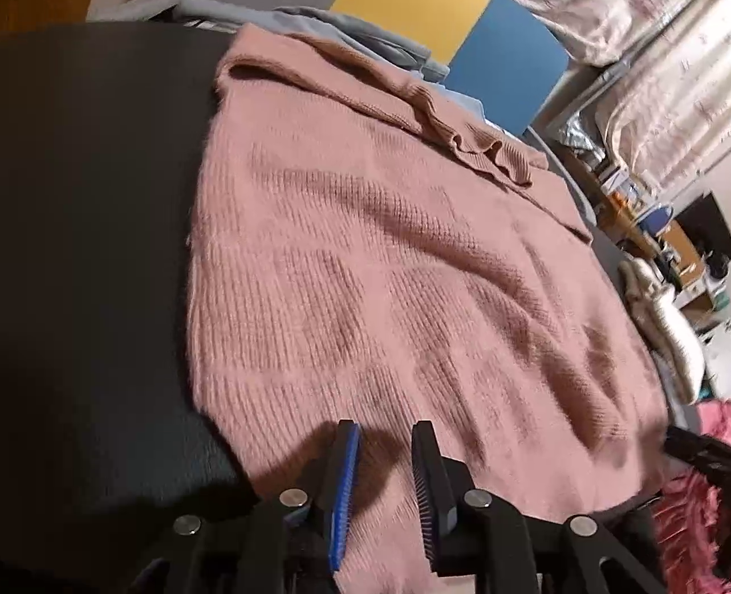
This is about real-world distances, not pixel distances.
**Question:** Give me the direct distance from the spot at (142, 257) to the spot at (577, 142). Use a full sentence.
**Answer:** A string stretched from the spot at (142, 257) to the spot at (577, 142) would measure 160.0 centimetres.

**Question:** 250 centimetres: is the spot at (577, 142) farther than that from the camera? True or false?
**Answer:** false

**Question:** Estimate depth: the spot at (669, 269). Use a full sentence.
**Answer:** The camera is separated from the spot at (669, 269) by 141.0 centimetres.

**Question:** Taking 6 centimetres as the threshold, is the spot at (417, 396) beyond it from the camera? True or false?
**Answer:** true

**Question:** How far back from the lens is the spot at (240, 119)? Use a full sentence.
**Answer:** The camera sees the spot at (240, 119) at a depth of 20.1 centimetres.

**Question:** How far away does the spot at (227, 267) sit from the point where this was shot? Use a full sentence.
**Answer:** Relative to the camera, the spot at (227, 267) sits at a depth of 13.1 centimetres.

